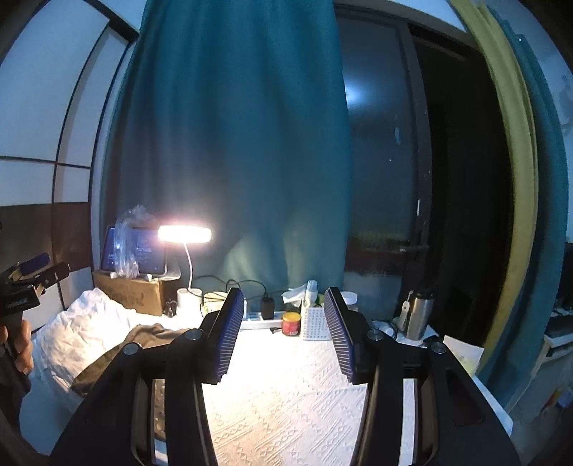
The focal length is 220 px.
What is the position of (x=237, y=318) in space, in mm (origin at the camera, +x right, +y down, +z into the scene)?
(-24, 43, 105)

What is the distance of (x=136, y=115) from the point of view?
0.64 m

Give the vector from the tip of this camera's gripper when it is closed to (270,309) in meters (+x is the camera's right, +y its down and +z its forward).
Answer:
(-0.046, 0.207, 0.553)

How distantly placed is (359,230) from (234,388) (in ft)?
2.04

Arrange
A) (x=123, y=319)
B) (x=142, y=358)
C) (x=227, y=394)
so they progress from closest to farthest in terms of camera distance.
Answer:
(x=142, y=358) → (x=227, y=394) → (x=123, y=319)

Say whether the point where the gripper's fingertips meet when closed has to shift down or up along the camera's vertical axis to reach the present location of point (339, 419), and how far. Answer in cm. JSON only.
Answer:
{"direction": "down", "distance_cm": 32.2}

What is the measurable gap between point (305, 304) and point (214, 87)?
75.4 cm

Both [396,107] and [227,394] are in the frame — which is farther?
[396,107]

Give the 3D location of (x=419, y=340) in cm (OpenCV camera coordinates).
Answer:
(43.4, 34.0, 55.5)

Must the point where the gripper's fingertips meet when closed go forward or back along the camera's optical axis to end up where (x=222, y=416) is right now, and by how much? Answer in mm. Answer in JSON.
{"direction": "forward", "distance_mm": 172}

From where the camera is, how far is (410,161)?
68.2 centimetres

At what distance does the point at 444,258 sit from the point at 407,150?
421 millimetres

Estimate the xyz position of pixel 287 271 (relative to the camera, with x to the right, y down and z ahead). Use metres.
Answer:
(0.008, 0.120, 0.695)

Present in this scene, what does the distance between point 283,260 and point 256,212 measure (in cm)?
17.1

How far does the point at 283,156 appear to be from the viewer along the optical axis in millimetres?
594

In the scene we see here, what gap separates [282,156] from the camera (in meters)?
0.59

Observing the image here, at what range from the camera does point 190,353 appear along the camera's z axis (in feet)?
0.21

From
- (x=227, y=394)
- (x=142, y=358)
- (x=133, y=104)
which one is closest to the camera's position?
(x=142, y=358)

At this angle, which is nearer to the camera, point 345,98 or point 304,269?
point 345,98

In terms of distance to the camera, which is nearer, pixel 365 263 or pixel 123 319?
pixel 123 319

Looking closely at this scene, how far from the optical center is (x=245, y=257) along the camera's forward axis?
686 millimetres

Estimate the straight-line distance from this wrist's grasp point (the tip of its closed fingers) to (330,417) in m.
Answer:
0.38

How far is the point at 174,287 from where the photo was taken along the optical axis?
0.73m

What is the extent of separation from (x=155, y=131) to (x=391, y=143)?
85.9cm

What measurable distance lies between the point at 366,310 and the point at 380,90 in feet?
2.81

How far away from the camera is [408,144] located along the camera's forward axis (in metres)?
0.68

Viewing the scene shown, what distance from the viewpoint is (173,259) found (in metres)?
0.68
